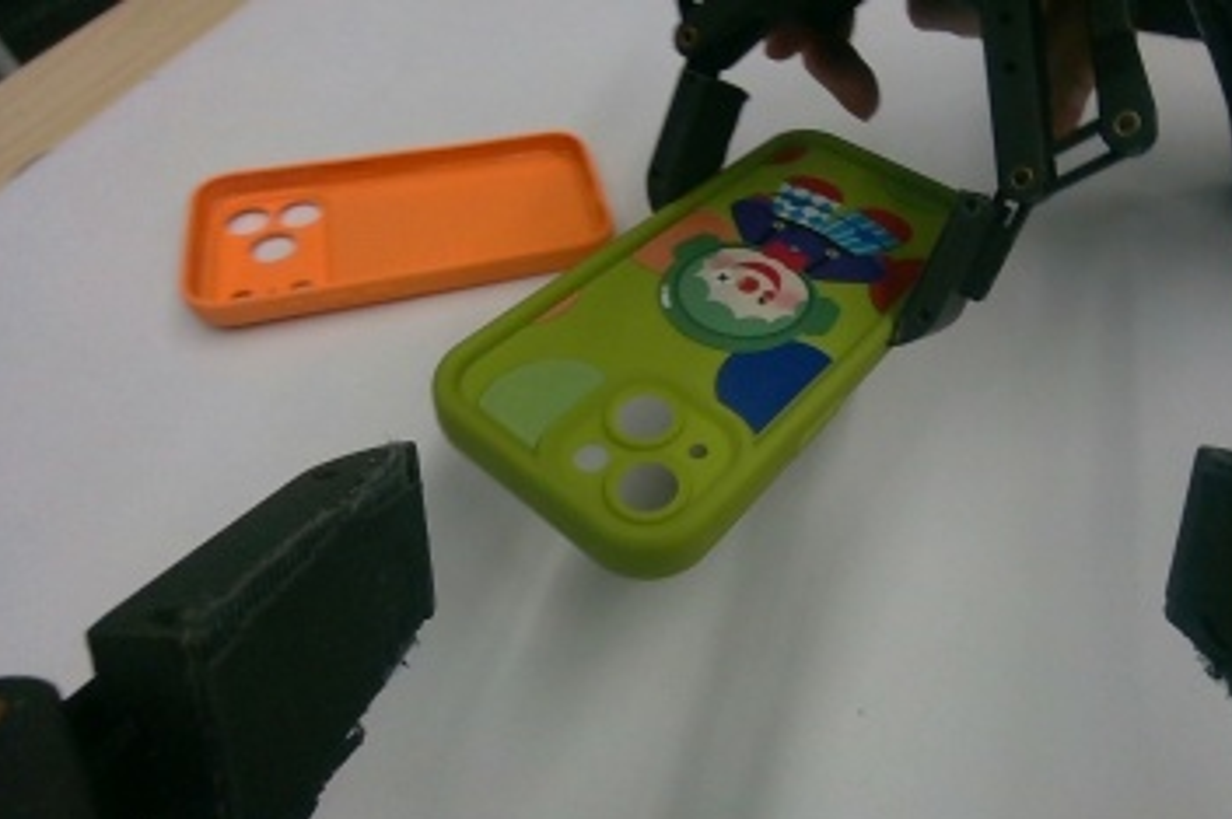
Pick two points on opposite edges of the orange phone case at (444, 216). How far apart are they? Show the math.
Real size ≈ 15.3 cm
Edge pixels: (184, 258), (599, 192)
Size in pixels = √((599 − 184)² + (258 − 192)²) = 420 px
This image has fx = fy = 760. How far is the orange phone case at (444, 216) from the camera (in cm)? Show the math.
Distance = focal length × real size ÷ size in pixels = 760 × 15.3 ÷ 420 = 27.7 cm
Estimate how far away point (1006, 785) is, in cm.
19.7
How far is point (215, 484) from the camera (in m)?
0.232
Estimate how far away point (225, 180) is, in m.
0.294
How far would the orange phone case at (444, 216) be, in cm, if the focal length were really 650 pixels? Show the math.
Distance = focal length × real size ÷ size in pixels = 650 × 15.3 ÷ 420 = 23.7 cm
